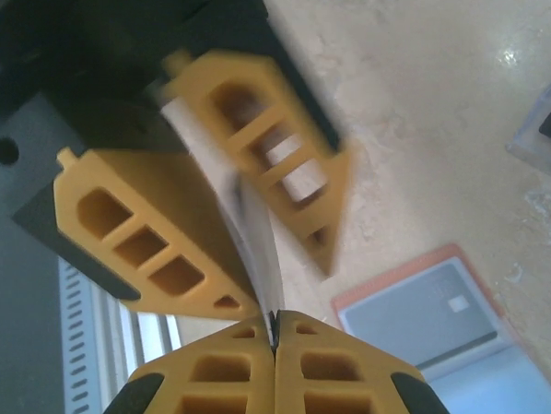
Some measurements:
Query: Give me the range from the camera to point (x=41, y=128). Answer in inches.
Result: 2.9 inches
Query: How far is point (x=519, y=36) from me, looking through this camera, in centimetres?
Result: 31.2 centimetres
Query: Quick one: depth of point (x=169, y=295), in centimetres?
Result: 9.0 centimetres
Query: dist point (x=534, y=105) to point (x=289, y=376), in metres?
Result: 0.322 metres
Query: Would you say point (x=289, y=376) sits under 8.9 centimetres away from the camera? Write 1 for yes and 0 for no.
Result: 1
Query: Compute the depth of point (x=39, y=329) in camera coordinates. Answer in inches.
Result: 14.9 inches
